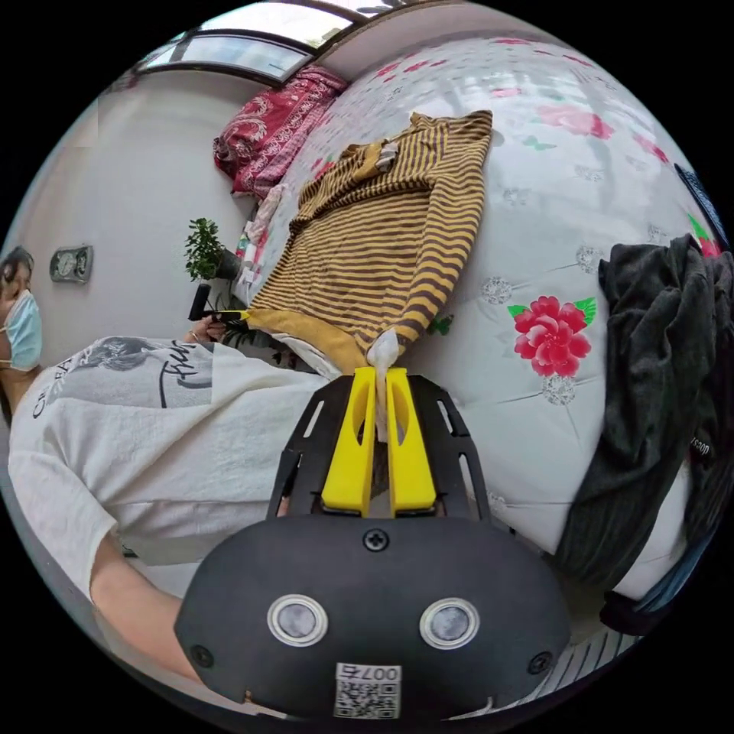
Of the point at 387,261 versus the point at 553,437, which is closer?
the point at 553,437

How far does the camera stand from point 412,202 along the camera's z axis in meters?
0.239

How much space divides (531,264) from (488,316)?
6.8cm

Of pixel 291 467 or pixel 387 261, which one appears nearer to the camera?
pixel 291 467

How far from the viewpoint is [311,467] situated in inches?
2.71

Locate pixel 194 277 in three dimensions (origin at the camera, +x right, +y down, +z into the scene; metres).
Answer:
(-0.960, -0.541, 0.865)

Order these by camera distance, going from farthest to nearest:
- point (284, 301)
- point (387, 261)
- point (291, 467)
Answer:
point (284, 301) > point (387, 261) > point (291, 467)

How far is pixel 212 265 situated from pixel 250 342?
0.657m

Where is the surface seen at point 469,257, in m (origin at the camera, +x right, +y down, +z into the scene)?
(0.107, -0.126, 0.193)

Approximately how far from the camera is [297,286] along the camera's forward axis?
42.0 centimetres

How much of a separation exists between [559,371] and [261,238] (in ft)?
3.711

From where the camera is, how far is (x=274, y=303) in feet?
1.627

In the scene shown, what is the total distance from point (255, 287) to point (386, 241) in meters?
0.666

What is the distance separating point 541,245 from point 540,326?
0.270ft

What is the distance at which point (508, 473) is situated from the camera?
157mm

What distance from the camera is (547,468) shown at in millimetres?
132

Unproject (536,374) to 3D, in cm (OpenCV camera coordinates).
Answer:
(14.2, -0.1, 14.9)

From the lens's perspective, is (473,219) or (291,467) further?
(473,219)

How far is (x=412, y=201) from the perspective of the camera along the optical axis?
0.783 ft

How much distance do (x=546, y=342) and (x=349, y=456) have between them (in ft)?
0.601

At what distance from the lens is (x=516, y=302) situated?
16.3cm

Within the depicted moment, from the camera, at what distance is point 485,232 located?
178 mm

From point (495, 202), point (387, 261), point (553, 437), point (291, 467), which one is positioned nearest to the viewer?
point (291, 467)
